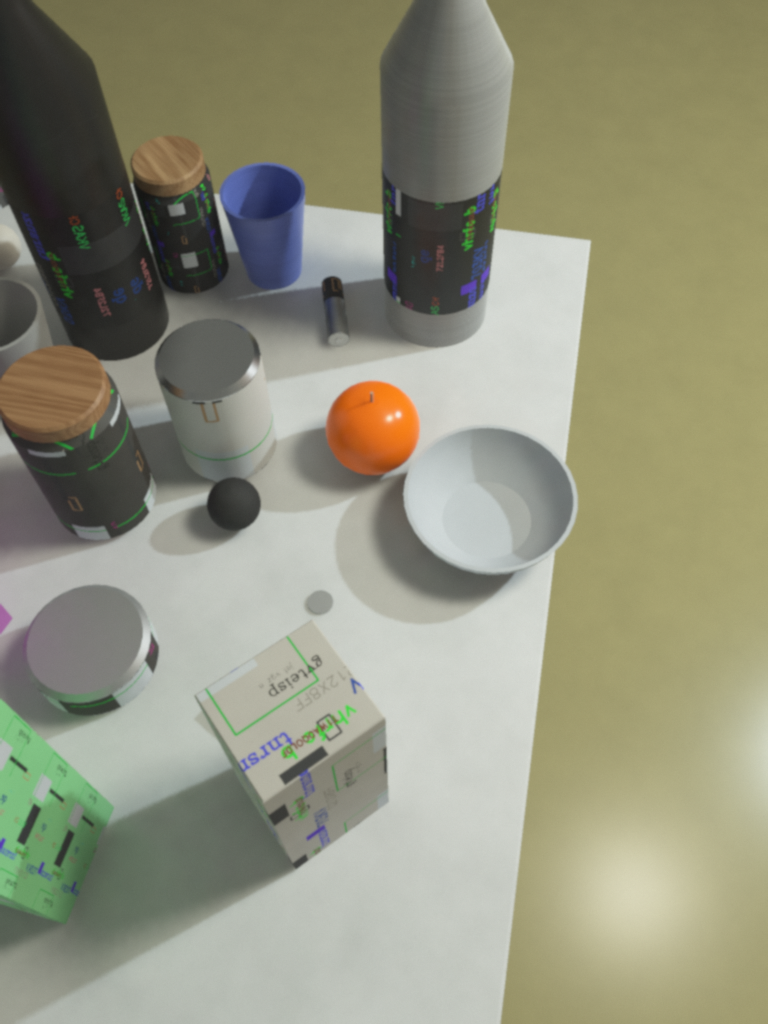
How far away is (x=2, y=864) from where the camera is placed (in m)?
0.477

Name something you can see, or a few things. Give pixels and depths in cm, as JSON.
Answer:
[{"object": "box", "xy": [302, 741], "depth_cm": 46.2}]

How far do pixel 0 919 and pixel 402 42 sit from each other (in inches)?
23.49

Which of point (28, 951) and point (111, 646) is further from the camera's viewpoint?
point (111, 646)

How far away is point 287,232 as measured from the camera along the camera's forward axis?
30.78 inches

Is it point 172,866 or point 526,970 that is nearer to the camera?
point 172,866

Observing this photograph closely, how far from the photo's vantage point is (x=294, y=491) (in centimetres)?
73.3

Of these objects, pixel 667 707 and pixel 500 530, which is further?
pixel 667 707

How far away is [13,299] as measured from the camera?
74.0cm

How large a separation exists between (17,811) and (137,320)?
0.426 m

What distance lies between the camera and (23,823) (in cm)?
49.0

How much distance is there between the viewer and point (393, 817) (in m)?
0.607

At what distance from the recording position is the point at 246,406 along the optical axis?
669 mm

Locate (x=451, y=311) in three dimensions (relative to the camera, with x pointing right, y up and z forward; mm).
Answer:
(54, 162, 768)

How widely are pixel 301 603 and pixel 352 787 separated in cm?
18.4

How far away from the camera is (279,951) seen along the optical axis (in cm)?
56.8

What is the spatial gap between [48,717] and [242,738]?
0.242 metres

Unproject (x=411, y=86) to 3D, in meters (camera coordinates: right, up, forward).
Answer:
(0.017, 0.270, 0.605)
